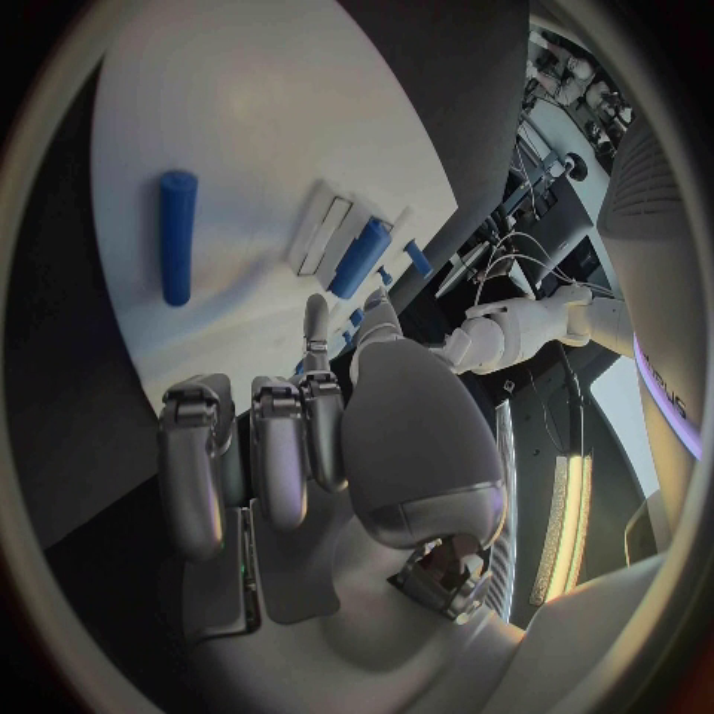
1. Assess if the cylinder @ (x=360, y=258) is at a larger distance from the camera than the spot at pixel (x=496, y=310). Reply YES or NO.
NO
2. Assess if the spot at pixel (x=216, y=231) is at a larger distance from the camera than the spot at pixel (x=265, y=275). Reply YES or NO.
NO
3. Assess if the spot at pixel (x=220, y=271) is at a larger distance from the camera than the spot at pixel (x=348, y=247). Reply YES or NO.
NO
4. Assess if the spot at pixel (x=255, y=267) is at a larger distance from the camera than the spot at pixel (x=359, y=146). Reply YES or NO.
YES
5. Estimate the true distance between the cylinder @ (x=360, y=258) and the spot at pixel (x=216, y=231). Use a full sentence.
The segment joining the cylinder @ (x=360, y=258) and the spot at pixel (x=216, y=231) has a length of 9.9 cm.
6. Report the point-to-point distance between the spot at pixel (x=496, y=310) and the spot at pixel (x=220, y=271). Use a full sentence.
Between the spot at pixel (x=496, y=310) and the spot at pixel (x=220, y=271), the distance is 43.4 cm.
7. How far is it from the spot at pixel (x=359, y=146) over to the spot at pixel (x=348, y=247)? Use a full sentence.
The estimated distance from the spot at pixel (x=348, y=247) to the spot at pixel (x=359, y=146) is 5.8 cm.
